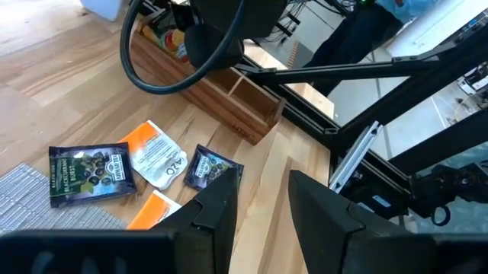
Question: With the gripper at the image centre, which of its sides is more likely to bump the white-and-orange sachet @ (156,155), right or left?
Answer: left

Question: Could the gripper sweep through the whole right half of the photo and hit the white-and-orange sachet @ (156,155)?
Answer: no

